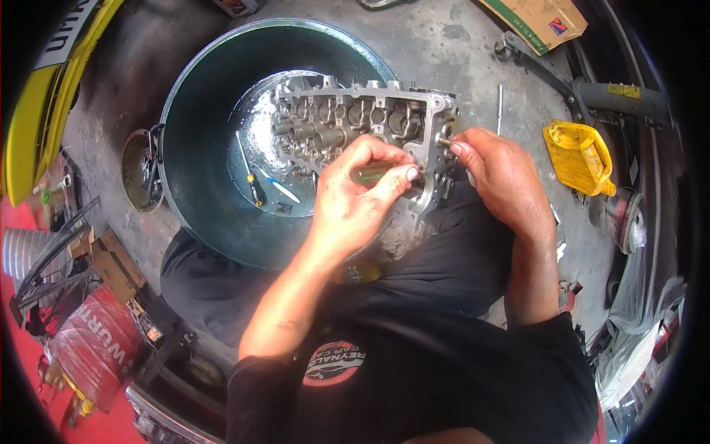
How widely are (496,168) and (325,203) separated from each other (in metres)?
0.166

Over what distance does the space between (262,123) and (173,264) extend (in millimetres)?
458

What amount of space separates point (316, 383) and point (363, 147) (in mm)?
237

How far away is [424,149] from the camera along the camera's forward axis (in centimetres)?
23.8

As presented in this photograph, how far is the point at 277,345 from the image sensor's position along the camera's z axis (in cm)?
26.1

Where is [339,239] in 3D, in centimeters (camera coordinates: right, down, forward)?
(-0.5, 0.9, 21.0)

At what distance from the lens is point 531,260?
0.186m

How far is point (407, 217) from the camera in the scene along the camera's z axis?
292 millimetres

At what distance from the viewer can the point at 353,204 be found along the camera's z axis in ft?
0.649

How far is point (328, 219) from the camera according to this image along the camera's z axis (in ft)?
0.672

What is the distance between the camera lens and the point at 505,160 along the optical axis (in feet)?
0.551

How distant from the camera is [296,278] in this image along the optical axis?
0.773ft

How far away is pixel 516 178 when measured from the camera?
16.5 centimetres

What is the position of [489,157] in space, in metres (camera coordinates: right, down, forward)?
(0.140, -0.070, 0.180)

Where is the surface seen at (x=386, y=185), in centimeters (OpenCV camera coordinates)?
(3.7, -4.0, 20.0)
